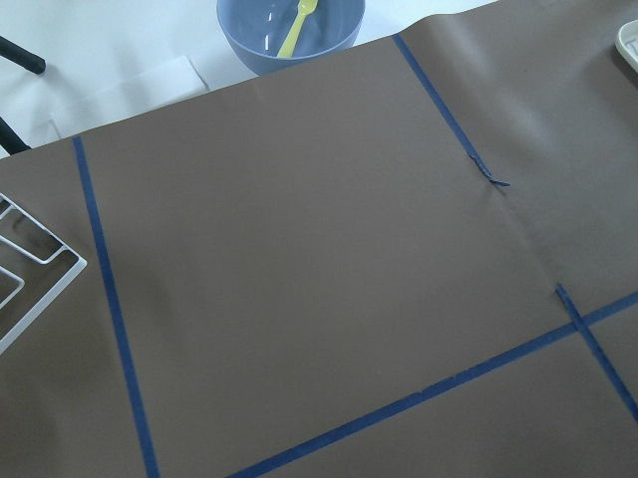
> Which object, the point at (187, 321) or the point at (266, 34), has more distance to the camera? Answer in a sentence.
The point at (266, 34) is the more distant one.
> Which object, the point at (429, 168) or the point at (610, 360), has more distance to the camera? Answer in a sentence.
The point at (429, 168) is the more distant one.
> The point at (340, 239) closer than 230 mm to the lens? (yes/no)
no
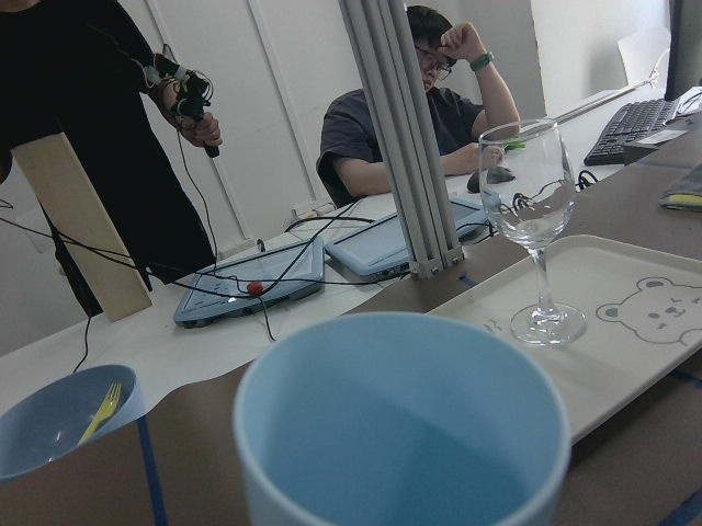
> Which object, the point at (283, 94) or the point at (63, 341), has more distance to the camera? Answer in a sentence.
The point at (283, 94) is the more distant one.
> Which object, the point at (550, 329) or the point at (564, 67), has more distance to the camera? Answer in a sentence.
The point at (564, 67) is the more distant one.
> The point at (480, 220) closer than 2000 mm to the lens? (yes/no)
yes
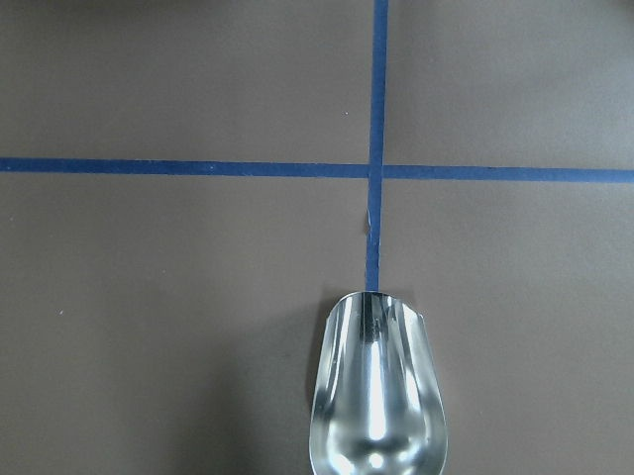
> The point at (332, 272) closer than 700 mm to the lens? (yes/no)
yes
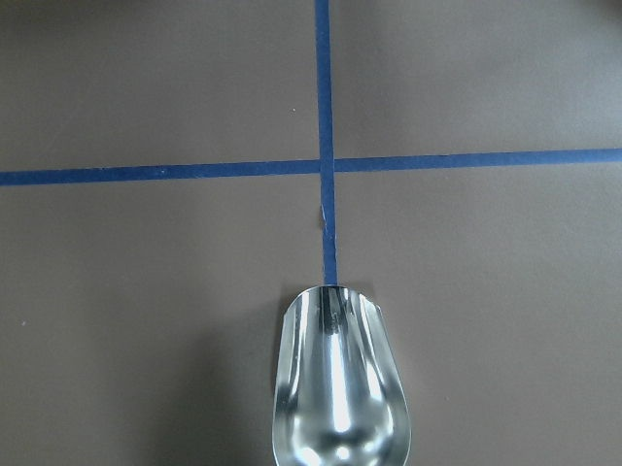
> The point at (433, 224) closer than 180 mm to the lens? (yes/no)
no
